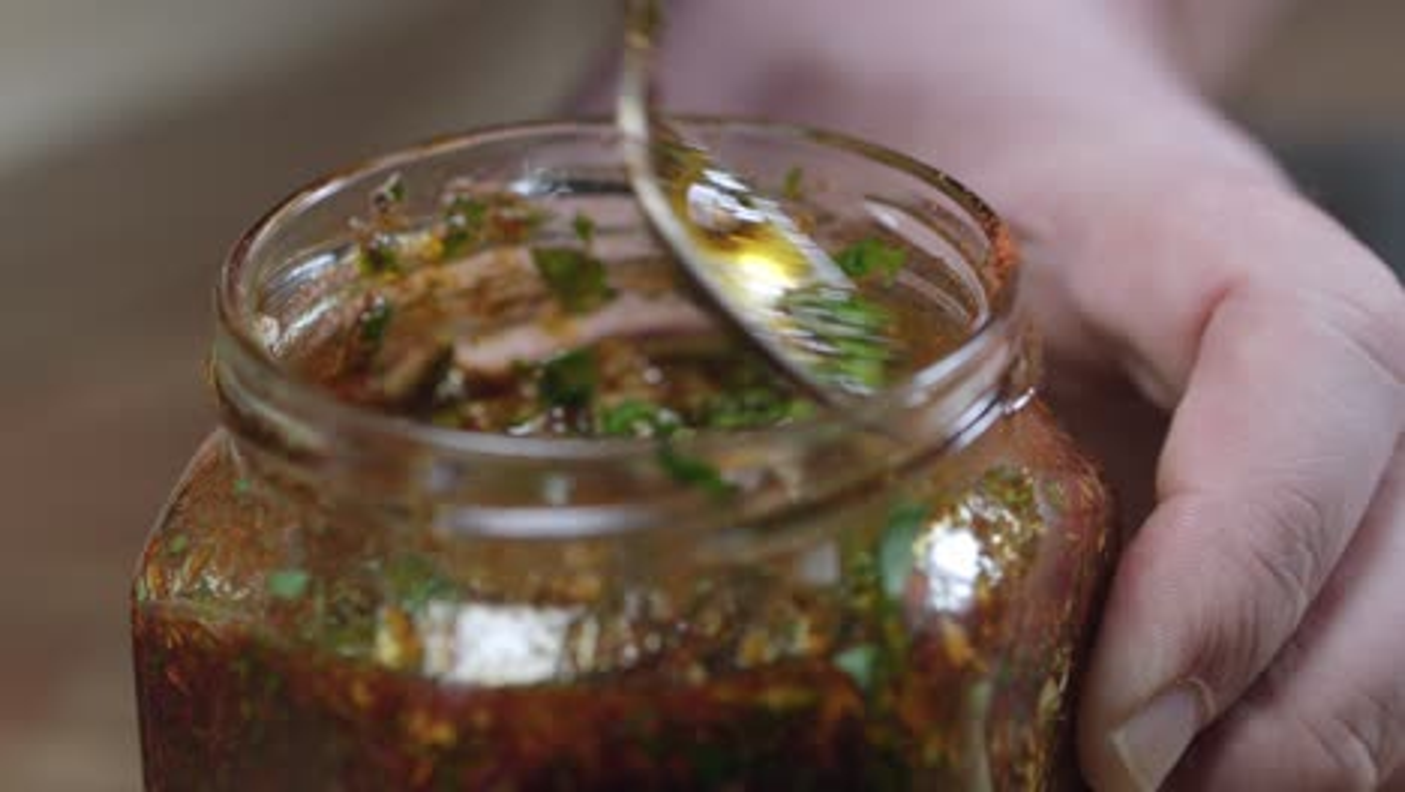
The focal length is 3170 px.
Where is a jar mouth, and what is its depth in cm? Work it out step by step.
Location: (613, 466)
Edges: (217, 382), (1022, 358)
Apparent size = sqrt((1022 - 217)^2 + (382 - 358)^2) = 805 px
True size ≈ 6.2 cm
Depth = focal length * true size / apparent size = 3170 * 6.2 / 805 = 24.4 cm
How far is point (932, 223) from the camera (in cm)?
27.9
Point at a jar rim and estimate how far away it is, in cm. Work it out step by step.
Location: (613, 448)
Edges: (217, 322), (1016, 286)
Apparent size = sqrt((1016 - 217)^2 + (322 - 286)^2) = 800 px
True size ≈ 6.4 cm
Depth = focal length * true size / apparent size = 3170 * 6.4 / 800 = 25.4 cm
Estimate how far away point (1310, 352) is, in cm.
29.6
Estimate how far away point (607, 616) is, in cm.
24.1
